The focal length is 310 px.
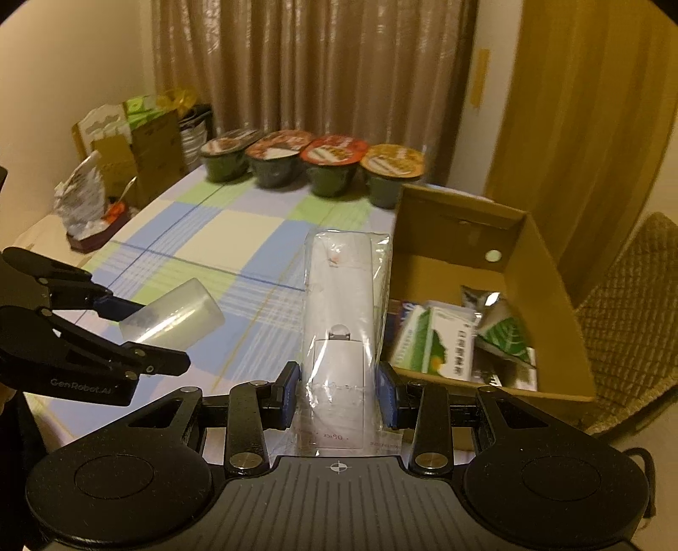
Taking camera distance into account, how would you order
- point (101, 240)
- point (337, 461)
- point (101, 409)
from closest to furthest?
point (337, 461), point (101, 409), point (101, 240)

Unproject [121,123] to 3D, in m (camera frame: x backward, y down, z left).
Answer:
(-1.000, -0.735, 0.933)

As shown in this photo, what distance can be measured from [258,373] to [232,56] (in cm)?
175.6

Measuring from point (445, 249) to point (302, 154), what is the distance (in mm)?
358

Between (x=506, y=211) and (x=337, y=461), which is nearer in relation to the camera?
(x=337, y=461)

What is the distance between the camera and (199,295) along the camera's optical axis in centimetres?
21.3

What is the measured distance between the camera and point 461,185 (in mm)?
1074

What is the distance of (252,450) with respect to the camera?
0.201 ft

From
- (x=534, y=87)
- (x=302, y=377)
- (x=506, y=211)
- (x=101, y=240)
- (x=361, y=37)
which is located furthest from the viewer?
(x=361, y=37)

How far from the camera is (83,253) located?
93.6cm

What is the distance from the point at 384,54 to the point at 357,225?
1.159m

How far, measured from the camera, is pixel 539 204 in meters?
0.691

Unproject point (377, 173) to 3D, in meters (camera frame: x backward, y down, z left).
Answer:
(-0.581, -0.229, -0.078)

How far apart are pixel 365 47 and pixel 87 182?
4.534 feet

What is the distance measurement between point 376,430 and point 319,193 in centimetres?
61.0

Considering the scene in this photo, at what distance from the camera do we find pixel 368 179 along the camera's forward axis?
606 mm

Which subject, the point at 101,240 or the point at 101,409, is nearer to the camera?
the point at 101,409

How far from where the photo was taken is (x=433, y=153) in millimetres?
1452

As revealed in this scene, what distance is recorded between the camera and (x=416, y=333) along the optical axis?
12.79 inches

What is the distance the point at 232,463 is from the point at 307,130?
5.643 feet

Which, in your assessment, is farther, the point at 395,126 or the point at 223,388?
the point at 395,126

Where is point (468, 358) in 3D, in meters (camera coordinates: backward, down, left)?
(-0.306, 0.068, -0.136)

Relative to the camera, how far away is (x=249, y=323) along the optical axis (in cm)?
42.0
